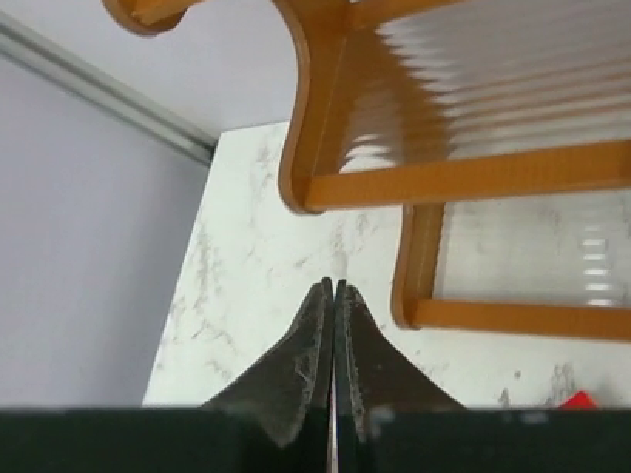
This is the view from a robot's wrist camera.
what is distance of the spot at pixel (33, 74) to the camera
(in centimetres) 60.8
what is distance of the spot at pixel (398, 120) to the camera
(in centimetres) 34.0
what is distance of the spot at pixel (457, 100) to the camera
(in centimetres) 31.9
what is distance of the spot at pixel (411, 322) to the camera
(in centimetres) 43.9
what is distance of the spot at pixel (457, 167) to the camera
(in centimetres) 29.5
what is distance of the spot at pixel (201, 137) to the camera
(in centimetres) 73.6
